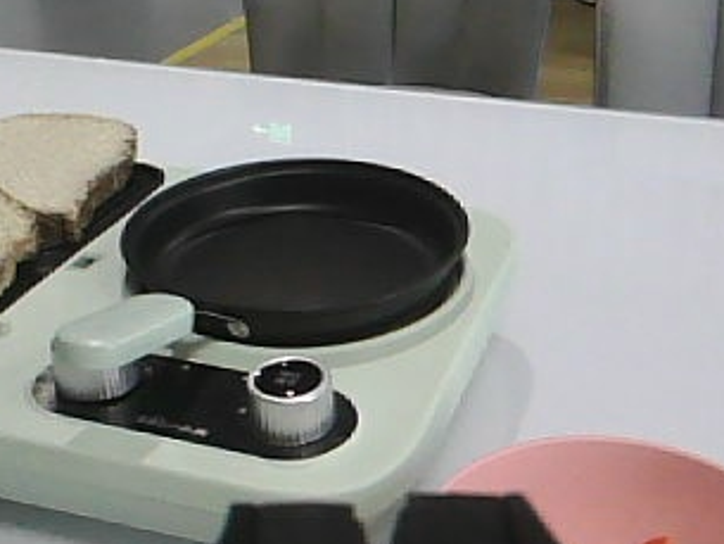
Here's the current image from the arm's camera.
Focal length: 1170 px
**What's the depth of the spot at pixel (283, 331) in this frame?**
48.7 cm

**The spot at pixel (442, 402) is how far from the camera?**
46.5 cm

**What distance separates the spot at pixel (3, 288) from the camera?**
53.1 cm

**Check the photo: how much farther is the spot at pixel (578, 191) than the spot at pixel (269, 274)?**
21.6 cm

**I'd like the distance from the camera to the spot at pixel (186, 236).**
58.6 cm

**Can you tell how far the spot at pixel (442, 1) is from the camera?**
180.4 cm

